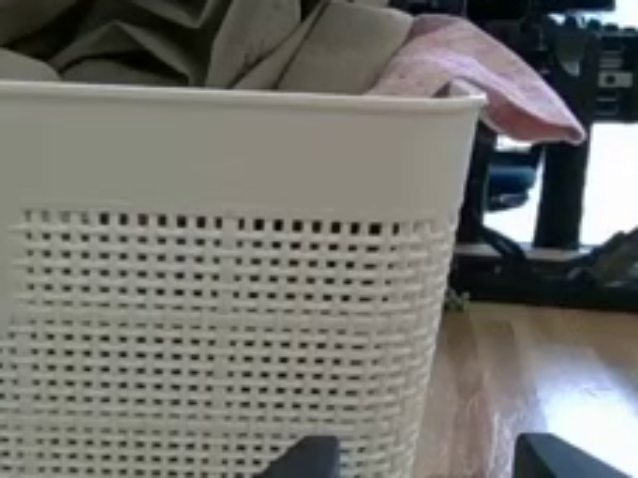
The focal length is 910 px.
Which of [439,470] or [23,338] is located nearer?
[23,338]

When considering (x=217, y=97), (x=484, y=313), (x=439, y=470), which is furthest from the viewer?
(x=484, y=313)

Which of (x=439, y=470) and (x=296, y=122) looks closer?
(x=296, y=122)

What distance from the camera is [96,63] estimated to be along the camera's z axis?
0.33m

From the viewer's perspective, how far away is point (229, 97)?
18.9 cm

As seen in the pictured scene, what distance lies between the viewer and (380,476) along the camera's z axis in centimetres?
23.0

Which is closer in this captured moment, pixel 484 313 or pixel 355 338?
pixel 355 338

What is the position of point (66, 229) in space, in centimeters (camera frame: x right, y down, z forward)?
(-5.5, -0.2, 19.8)

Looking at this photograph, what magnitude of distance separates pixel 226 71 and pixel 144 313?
0.12m

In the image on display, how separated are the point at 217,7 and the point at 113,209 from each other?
12.3 centimetres

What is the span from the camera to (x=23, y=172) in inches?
7.57

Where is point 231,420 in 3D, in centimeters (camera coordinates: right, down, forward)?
(-2.1, 4.4, 21.8)

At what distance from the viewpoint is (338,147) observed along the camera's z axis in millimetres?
194

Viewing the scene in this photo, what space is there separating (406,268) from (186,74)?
5.44 inches

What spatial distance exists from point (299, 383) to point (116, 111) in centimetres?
7.6

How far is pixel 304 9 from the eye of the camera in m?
0.31

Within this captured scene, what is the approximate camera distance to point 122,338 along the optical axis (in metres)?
0.21

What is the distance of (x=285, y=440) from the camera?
8.68 inches

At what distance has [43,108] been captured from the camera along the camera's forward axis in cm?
18.7

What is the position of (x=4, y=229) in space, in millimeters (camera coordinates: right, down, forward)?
(-68, -2, 197)

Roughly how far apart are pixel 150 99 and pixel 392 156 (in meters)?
0.05

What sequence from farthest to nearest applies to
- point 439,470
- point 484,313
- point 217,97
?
point 484,313
point 439,470
point 217,97
